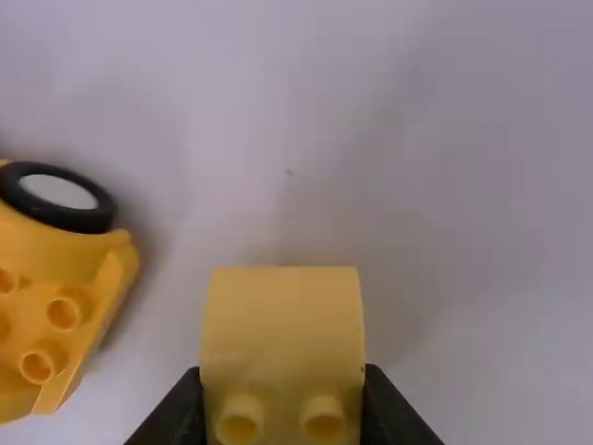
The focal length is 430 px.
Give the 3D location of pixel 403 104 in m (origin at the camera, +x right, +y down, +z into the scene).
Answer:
(0.024, -0.027, 0.100)

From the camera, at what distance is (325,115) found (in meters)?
0.10

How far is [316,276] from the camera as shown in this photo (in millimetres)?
88

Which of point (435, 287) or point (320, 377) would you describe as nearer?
point (320, 377)

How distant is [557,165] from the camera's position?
0.329ft

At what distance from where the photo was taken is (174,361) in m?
0.12

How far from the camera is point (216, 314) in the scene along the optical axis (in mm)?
81

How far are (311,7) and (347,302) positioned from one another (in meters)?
0.07

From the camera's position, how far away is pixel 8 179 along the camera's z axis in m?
0.09

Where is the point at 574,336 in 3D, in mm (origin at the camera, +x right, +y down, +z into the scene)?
(70, 29, 109)

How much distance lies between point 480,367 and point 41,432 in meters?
0.13

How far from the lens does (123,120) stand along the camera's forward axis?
106 millimetres

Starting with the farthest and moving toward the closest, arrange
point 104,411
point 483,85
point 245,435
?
point 104,411 > point 483,85 > point 245,435

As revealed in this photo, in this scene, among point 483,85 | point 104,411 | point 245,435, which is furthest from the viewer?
point 104,411

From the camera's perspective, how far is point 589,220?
0.10 m

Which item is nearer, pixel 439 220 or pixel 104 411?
pixel 439 220

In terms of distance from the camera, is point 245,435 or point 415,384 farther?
point 415,384

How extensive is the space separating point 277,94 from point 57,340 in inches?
3.07

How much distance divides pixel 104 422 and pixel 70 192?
73 mm

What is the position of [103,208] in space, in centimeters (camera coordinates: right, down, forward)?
(-4.7, -0.3, 10.3)

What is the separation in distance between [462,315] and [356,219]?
0.121 ft

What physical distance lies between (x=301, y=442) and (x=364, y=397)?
1.4 centimetres

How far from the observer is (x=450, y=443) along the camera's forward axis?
118 mm
